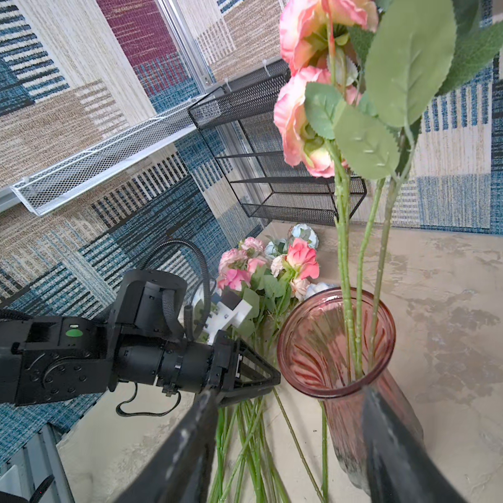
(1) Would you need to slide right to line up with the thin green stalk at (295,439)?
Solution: yes
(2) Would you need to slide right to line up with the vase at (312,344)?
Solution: yes
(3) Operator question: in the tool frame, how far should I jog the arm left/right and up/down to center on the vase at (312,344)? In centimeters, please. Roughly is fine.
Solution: right by 2 cm, then down by 11 cm
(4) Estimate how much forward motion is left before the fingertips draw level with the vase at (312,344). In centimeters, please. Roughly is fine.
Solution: ~13 cm
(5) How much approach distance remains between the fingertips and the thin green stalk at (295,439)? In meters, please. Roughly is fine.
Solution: ~0.18 m
